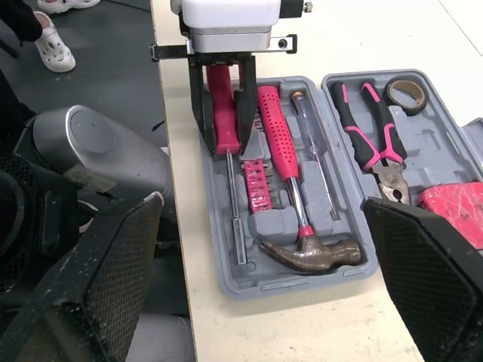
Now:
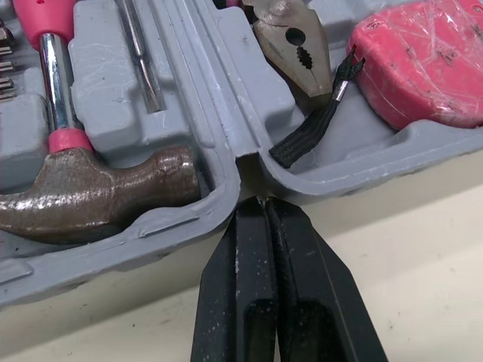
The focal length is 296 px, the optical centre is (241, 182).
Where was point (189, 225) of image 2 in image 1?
[360, 274]
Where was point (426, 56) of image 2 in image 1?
[455, 215]
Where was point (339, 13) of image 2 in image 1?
[416, 181]
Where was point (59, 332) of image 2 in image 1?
[296, 306]
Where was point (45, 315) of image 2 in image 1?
[289, 298]
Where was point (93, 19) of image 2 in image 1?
[311, 173]
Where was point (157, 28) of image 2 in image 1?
[339, 182]
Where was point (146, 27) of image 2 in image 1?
[333, 180]
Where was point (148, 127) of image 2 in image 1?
[335, 228]
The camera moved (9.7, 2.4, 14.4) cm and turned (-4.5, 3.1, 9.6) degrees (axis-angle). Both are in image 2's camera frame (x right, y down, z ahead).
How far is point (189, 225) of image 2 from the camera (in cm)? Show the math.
Match in image 1: (360, 274)
Lens distortion: small
Without the rotation = (360, 274) rotated by (4.5, -3.1, -9.6) degrees = (351, 229)
Parallax in x = 351 − 189 = 162 px
Pixels from centre = 351 − 241 = 110 px
Depth = (focal length × move right − pixels from centre × move ahead) / parallax = (296 × 9.7 − 110 × 14.4) / 162 = (2871.2 − 1584) / 162 = 1287.2 / 162 = 7.9 cm
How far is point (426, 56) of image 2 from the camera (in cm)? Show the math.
Match in image 1: (455, 215)
Lens distortion: small
Without the rotation = (455, 215) rotated by (4.5, -3.1, -9.6) degrees = (432, 158)
Parallax in y = 158 − 56 = 102 px
Pixels from centre = 158 − 182 = -24 px
Depth = (focal length × move down − pixels from centre × move ahead) / parallax = (296 × 2.4 − (-24) × 14.4) / 102 = (710.4 − (-345.6)) / 102 = 1056 / 102 = 10.4 cm
